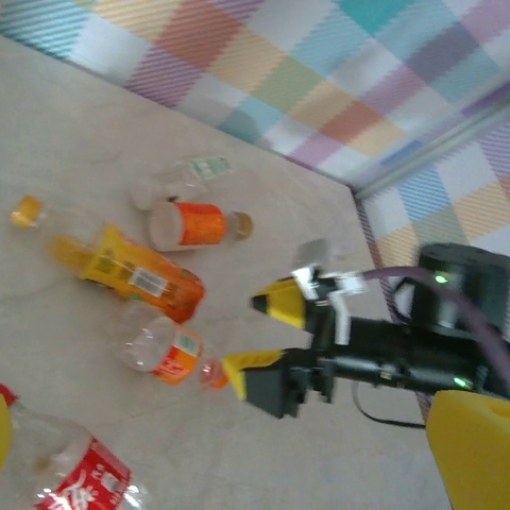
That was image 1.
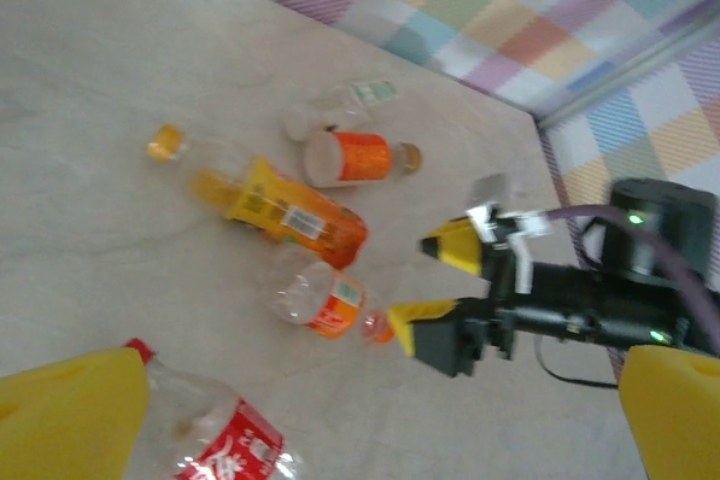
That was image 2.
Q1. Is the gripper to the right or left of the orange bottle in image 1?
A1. Right

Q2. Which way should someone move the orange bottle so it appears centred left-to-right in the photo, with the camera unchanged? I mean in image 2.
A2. Right

